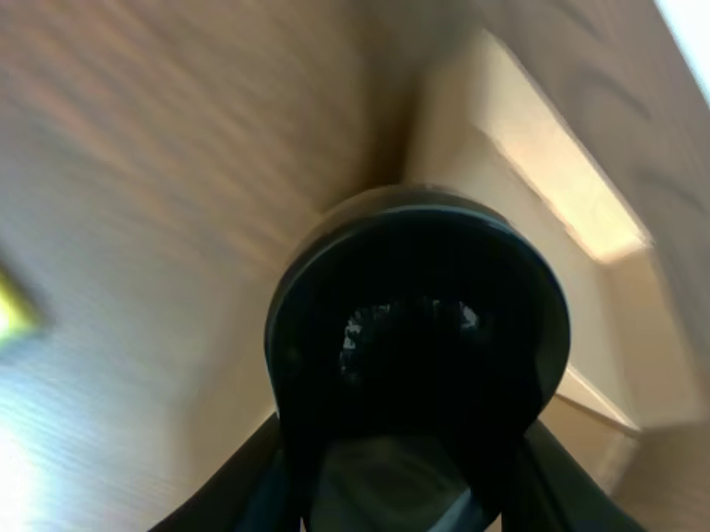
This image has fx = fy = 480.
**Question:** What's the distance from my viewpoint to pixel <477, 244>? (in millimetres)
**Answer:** 71 mm

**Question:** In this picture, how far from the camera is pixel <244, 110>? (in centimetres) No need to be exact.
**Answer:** 25 cm

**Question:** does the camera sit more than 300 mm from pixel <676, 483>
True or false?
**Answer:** True

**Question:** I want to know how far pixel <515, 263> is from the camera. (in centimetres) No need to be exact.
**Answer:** 7 cm

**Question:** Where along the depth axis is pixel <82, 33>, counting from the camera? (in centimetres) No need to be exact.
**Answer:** 22 cm

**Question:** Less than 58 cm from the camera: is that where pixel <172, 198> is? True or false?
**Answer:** True

